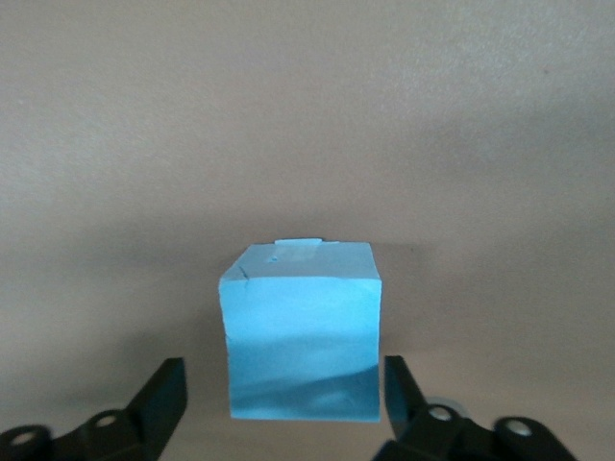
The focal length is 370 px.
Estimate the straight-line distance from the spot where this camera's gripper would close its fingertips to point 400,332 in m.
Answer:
0.07

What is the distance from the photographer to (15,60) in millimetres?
179

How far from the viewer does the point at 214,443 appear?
219 millimetres

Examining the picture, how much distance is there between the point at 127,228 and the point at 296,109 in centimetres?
10.7

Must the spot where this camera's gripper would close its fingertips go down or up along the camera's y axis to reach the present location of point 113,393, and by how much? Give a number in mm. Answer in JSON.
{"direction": "down", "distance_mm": 34}

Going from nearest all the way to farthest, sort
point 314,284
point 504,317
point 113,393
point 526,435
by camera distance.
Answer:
point 526,435
point 314,284
point 504,317
point 113,393

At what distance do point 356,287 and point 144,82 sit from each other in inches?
5.54

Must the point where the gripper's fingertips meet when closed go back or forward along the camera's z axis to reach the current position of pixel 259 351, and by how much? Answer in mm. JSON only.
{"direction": "back", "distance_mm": 25}

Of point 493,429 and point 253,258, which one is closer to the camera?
point 493,429

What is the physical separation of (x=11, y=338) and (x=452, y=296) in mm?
248

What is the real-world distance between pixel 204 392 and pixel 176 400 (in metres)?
0.08

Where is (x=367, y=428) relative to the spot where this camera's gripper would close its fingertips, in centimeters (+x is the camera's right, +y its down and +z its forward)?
(4.3, 5.1, 4.4)

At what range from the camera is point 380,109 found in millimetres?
173

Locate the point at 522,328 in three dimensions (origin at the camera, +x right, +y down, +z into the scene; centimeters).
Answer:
(10.9, 5.0, 18.9)

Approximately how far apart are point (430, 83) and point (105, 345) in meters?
0.22

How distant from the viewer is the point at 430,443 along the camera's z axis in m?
0.09

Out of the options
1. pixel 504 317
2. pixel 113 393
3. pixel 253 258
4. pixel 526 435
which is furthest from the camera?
pixel 113 393

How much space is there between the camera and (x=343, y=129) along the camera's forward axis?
0.577ft

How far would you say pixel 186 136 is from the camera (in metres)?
0.18

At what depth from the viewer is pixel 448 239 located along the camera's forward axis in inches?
7.20

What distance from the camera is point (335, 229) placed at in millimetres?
186

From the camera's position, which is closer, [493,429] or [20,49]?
[493,429]

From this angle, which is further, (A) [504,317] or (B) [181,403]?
(A) [504,317]

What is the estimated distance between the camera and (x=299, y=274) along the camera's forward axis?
0.449ft

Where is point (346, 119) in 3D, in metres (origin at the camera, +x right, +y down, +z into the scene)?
(0.017, -0.053, 0.175)

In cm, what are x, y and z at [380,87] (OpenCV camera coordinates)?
(3.2, -6.7, 17.1)

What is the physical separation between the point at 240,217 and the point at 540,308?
0.520 feet
